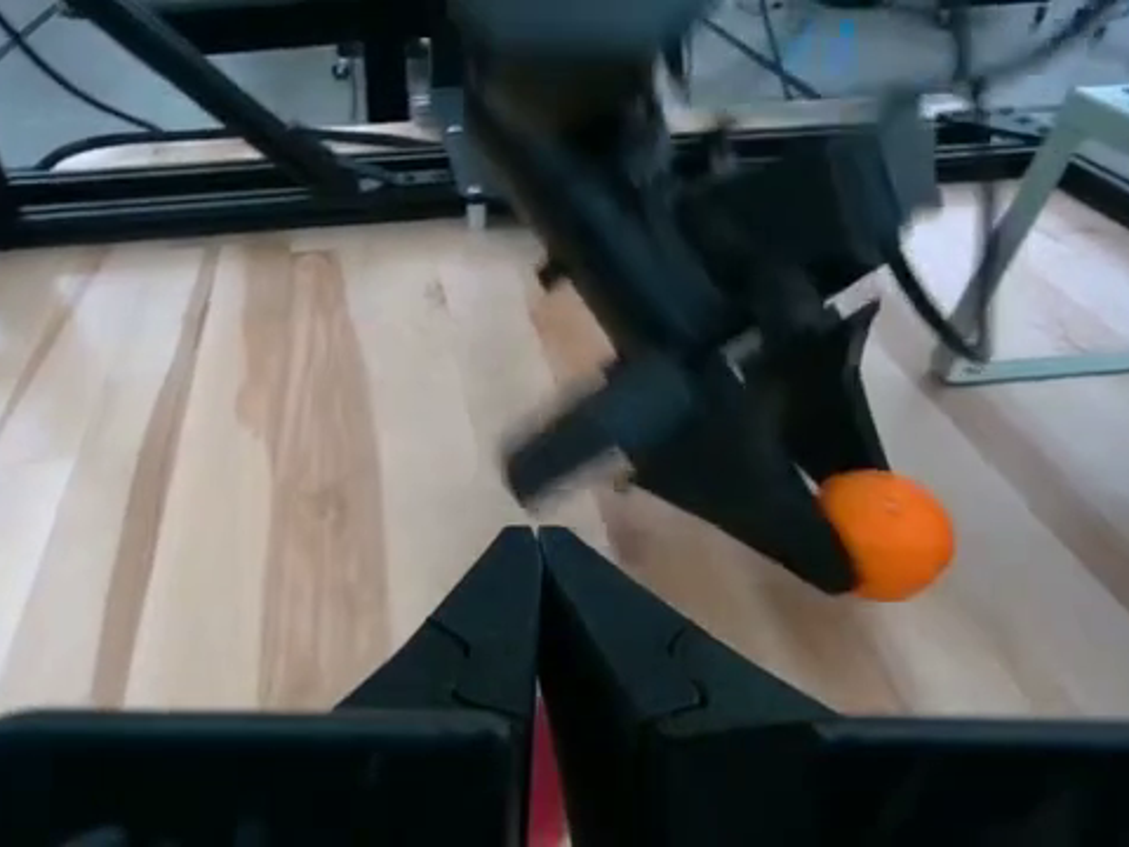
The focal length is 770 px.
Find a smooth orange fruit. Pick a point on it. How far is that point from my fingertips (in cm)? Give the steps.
Where the fingertips would meet: at (539, 557), depth ≈ 10.9 cm
Smooth orange fruit: at (890, 518), depth ≈ 23.4 cm
Forward = object depth - fingertip depth = 23.4 - 10.9 = 12.5 cm
Right of the fingertips ≈ 12.1 cm
Down from the fingertips ≈ 1.0 cm
Total distance = √(forward² + right² + down²) = √(12.5² + 12.1² + 1.0²) = 17.4 cm
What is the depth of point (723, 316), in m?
0.234
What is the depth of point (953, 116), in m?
0.585
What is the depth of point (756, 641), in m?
0.265
